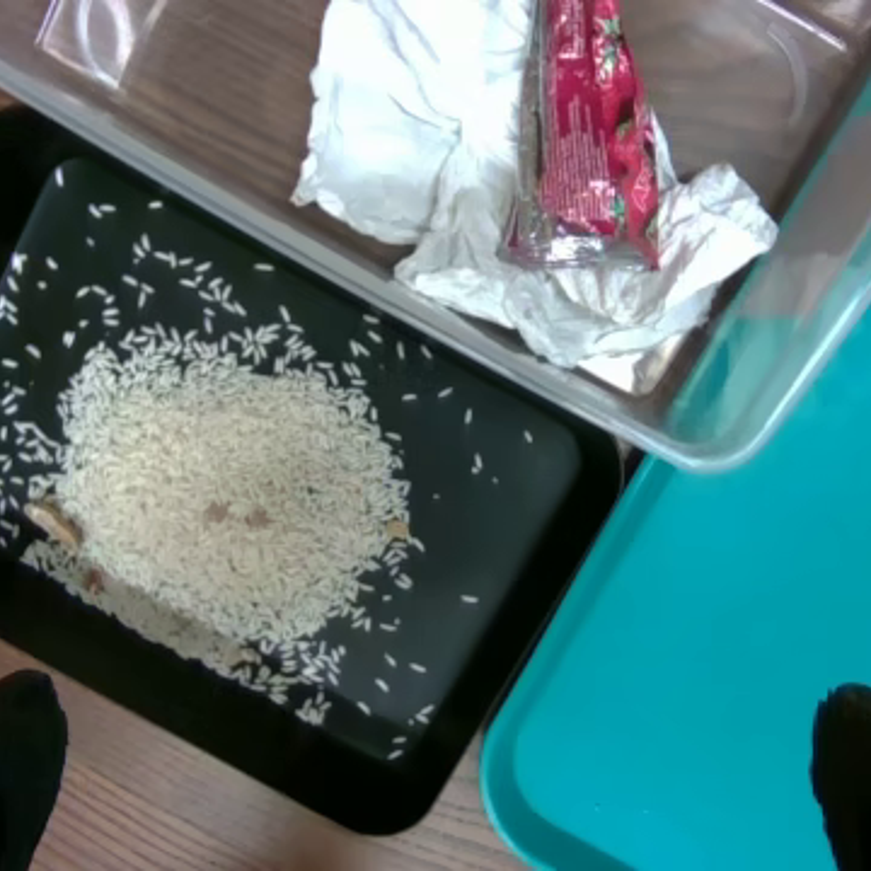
how far to the black tray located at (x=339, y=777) from gripper tips in each direction
Report lengths in inches. 1.7 to the left / 8.0 down / 6.4 forward
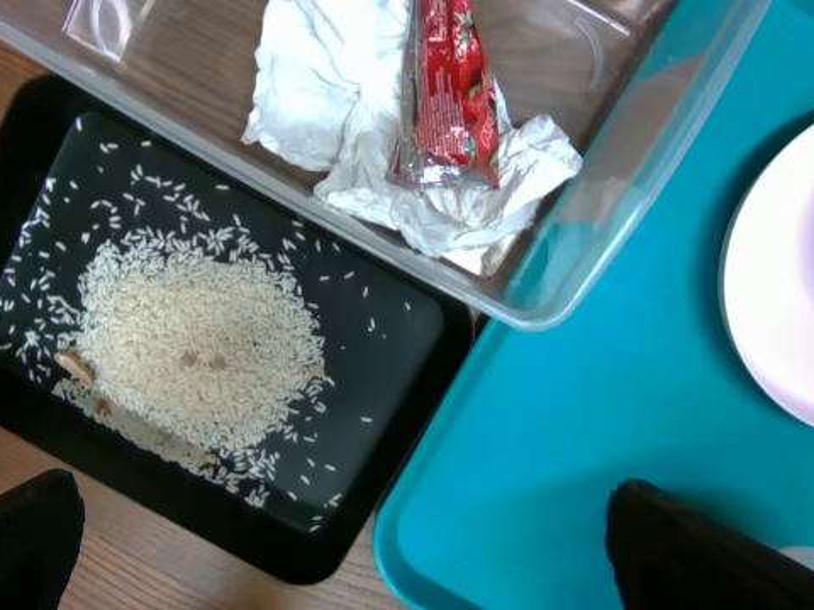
how far to the red wrapper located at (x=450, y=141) from gripper tips in each direction
Report lengths in inches. 1.9 to the right / 1.1 up / 7.7 forward
